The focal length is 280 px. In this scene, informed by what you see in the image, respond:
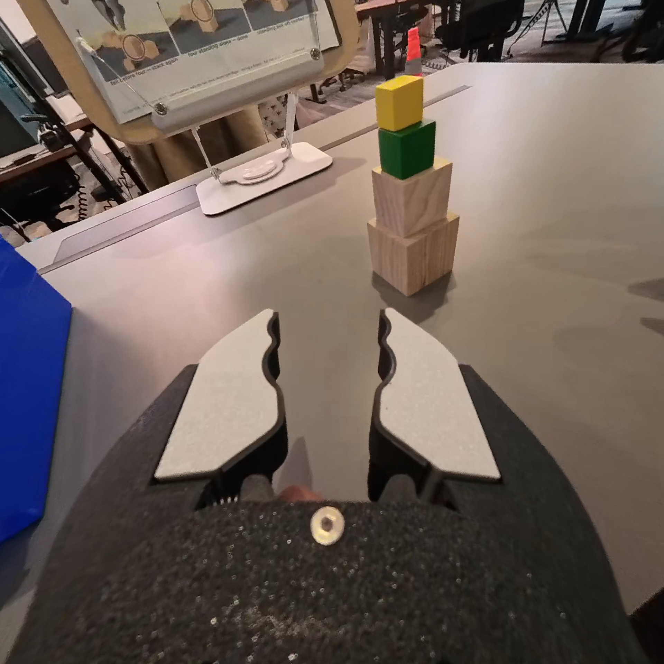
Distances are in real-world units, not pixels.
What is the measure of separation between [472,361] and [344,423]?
3.74 inches

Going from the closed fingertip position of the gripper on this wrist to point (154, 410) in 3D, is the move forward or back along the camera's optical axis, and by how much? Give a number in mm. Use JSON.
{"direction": "back", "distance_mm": 68}

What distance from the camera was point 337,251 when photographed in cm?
29.9

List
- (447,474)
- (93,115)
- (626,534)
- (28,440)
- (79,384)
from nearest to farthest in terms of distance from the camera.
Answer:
1. (447,474)
2. (626,534)
3. (28,440)
4. (79,384)
5. (93,115)

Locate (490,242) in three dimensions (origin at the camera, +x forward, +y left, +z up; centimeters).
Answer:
(25.5, -14.5, 8.2)

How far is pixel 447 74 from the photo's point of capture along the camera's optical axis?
62.5 centimetres

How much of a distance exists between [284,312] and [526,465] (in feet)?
0.719

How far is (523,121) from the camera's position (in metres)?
0.396

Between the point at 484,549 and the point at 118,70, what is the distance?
48.2 centimetres

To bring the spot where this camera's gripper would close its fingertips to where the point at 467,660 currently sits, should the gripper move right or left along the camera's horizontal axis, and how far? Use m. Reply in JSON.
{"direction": "right", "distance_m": 0.019}

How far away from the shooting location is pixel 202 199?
0.469 metres

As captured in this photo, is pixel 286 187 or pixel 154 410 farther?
pixel 286 187

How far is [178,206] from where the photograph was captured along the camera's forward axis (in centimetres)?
48.3

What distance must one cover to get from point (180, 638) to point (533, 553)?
57 millimetres

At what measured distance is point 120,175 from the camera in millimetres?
2222

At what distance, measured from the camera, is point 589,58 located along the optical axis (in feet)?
8.224

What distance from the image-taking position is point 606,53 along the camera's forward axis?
249.3 cm

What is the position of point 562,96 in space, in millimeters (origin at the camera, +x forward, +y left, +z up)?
(419, -347, 354)

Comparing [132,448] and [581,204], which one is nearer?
[132,448]

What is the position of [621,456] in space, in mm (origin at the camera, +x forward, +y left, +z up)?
(138, -143, -62)

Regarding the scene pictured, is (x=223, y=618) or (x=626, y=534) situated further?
(x=626, y=534)

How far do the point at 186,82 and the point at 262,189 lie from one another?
146 mm

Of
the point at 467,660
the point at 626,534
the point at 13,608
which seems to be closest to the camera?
the point at 467,660

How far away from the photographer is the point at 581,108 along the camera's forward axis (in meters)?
0.382

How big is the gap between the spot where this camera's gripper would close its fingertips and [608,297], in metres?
0.200

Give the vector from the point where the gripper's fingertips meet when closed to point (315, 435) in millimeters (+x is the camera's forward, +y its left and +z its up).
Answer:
(35, 9, -76)

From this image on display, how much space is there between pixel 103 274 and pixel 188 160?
133.4 cm
